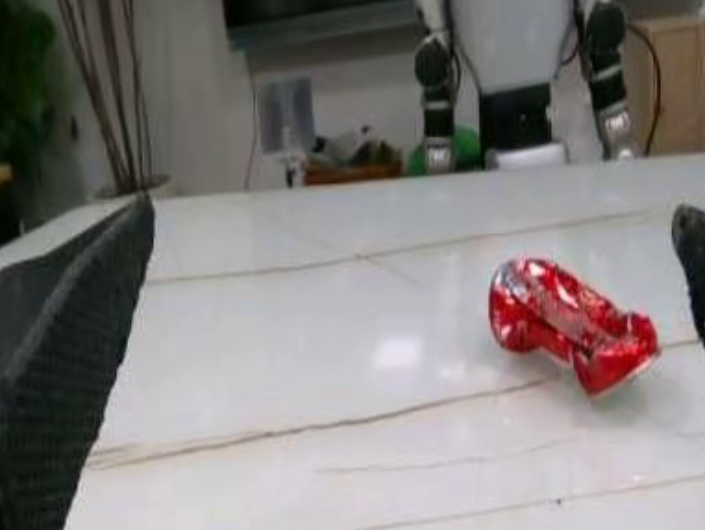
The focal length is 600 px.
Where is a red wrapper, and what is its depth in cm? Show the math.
Position in the image: (541, 306)
Edge pixels: (491, 284), (642, 368)
Apparent size = sqrt((642 - 491)^2 + (368 - 284)^2) = 173 px
Actual size ≈ 11.8 cm
Distance from the camera = focal length * actual size / apparent size = 600 * 11.8 / 173 = 40.9 cm
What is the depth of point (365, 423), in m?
0.43
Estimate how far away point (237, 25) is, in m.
2.61
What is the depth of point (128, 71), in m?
2.94
